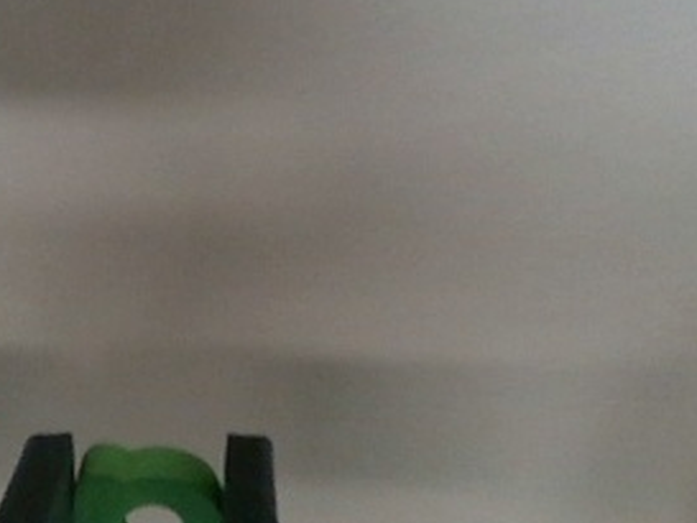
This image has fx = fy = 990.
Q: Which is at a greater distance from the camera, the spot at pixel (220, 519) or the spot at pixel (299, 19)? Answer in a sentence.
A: Between the spot at pixel (220, 519) and the spot at pixel (299, 19), the more distant from the lens is the spot at pixel (299, 19).
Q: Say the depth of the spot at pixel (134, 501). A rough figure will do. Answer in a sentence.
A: Looking through the camera, the spot at pixel (134, 501) is about 15 centimeters away.
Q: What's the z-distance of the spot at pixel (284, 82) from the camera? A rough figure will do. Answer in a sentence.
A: From where the picture was taken, the spot at pixel (284, 82) is about 18 centimeters away.
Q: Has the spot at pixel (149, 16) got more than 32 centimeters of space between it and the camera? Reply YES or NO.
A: NO.
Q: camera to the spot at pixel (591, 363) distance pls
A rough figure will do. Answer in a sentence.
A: The distance between the lens and the spot at pixel (591, 363) is 21 centimeters.
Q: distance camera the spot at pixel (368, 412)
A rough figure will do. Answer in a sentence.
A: The spot at pixel (368, 412) is at a depth of 21 centimeters.
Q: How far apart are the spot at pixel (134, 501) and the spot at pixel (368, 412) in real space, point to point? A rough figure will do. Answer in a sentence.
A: The spot at pixel (134, 501) and the spot at pixel (368, 412) sit about 7 centimeters from each other.
